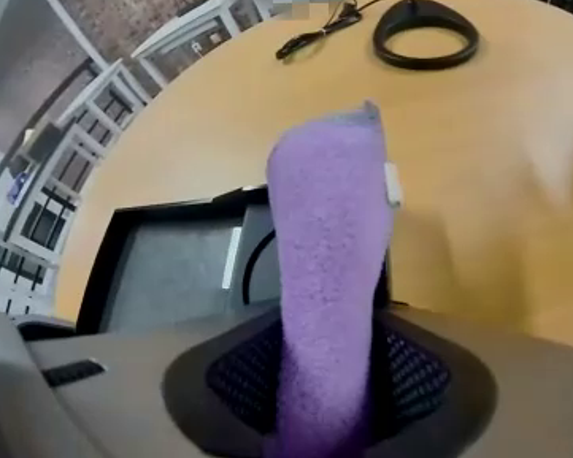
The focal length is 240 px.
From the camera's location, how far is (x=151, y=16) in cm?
168.7

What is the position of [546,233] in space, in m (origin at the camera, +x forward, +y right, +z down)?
(0.105, 0.170, 0.013)

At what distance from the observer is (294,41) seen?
306mm

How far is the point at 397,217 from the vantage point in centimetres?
16.1

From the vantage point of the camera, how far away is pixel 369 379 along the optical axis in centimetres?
8.6

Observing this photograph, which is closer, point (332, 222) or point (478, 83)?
point (332, 222)

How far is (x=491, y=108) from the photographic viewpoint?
0.495 ft

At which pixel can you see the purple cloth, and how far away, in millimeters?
[327,241], 80 millimeters

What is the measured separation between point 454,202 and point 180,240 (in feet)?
0.80

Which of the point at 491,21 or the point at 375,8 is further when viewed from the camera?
the point at 375,8

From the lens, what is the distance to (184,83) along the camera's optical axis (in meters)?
0.46

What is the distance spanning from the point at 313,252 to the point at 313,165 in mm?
30

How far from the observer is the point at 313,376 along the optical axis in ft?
0.28

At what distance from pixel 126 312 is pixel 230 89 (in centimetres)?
33.0

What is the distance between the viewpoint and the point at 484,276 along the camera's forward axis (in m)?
0.12

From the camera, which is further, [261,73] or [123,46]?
[123,46]

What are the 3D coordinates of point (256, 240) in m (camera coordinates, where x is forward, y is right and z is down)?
(0.174, -0.021, 0.008)

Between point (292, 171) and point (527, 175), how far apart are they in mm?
181
